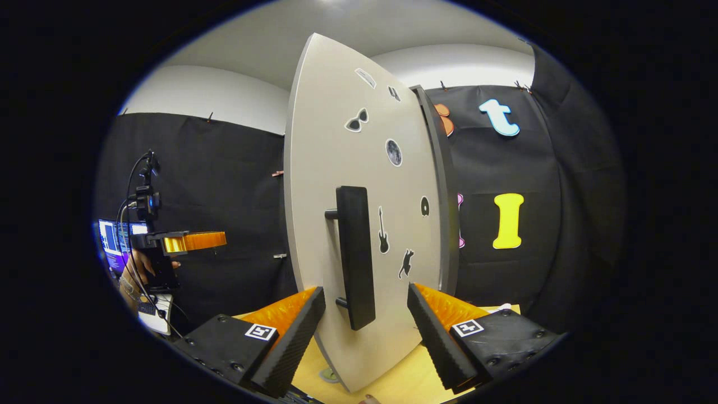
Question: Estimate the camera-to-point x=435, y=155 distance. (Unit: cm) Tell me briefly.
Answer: Somewhere near 37.2 cm.

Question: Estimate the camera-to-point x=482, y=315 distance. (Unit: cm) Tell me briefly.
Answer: Somewhere near 7.0 cm.

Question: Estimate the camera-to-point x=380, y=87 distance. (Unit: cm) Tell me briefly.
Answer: Somewhere near 25.0 cm.

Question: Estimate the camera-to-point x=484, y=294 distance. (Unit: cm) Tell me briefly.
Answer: Somewhere near 66.1 cm.

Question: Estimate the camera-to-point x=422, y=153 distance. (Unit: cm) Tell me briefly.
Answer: Somewhere near 32.7 cm.

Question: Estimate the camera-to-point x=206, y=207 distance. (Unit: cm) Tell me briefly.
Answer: Somewhere near 95.9 cm.

